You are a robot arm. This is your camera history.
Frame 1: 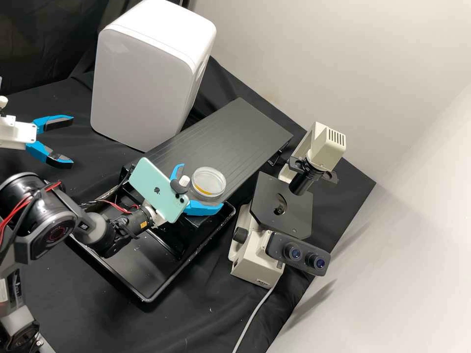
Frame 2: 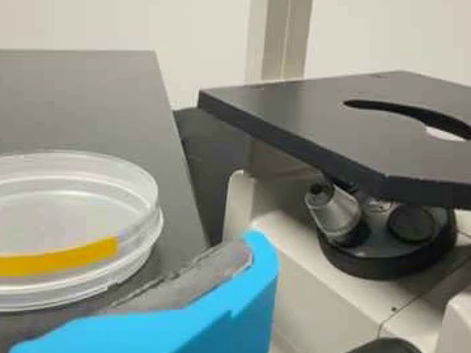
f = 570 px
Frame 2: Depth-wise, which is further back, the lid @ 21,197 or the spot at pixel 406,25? The spot at pixel 406,25.
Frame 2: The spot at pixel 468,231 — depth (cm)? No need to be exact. About 34 centimeters.
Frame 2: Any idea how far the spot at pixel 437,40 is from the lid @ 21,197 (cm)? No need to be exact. About 101 centimeters.
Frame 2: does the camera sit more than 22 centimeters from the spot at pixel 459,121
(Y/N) Y.
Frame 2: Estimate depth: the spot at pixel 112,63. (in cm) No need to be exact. About 57 centimeters.
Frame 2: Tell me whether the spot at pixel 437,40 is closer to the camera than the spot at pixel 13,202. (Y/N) N.
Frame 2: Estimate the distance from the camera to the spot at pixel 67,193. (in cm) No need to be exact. About 25 centimeters.
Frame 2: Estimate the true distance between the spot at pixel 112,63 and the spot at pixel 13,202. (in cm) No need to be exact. About 36 centimeters.
